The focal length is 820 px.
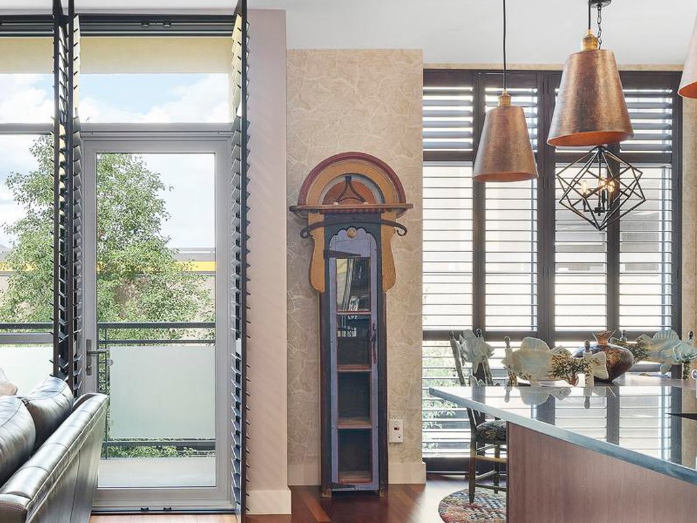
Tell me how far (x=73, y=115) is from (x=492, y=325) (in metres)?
3.34

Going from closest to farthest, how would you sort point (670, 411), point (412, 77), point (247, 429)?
point (670, 411), point (247, 429), point (412, 77)

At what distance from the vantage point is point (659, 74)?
6614 mm

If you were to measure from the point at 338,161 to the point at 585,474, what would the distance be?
3289 mm

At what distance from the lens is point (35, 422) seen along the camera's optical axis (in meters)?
2.56

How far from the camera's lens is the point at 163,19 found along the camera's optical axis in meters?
4.74

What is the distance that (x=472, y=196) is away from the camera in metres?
6.23

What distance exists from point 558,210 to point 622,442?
4.43 meters

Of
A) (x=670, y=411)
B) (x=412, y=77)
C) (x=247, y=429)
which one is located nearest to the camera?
(x=670, y=411)

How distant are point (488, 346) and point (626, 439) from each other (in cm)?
158

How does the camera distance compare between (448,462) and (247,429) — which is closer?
(247,429)

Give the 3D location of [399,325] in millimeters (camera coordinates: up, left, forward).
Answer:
(-463, -312, 5833)

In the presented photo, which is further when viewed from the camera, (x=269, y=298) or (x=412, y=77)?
(x=412, y=77)

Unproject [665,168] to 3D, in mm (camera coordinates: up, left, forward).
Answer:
(623, -2183, 6605)

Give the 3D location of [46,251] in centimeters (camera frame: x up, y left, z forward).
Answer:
(6, 177, 456)

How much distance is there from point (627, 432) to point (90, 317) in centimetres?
321

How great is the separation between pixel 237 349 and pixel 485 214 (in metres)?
2.54

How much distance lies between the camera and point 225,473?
4.72 m

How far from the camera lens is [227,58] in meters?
4.90

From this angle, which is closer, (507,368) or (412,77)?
(507,368)

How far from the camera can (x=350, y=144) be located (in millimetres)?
5810

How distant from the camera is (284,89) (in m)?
4.85

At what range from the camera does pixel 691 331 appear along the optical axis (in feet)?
21.3
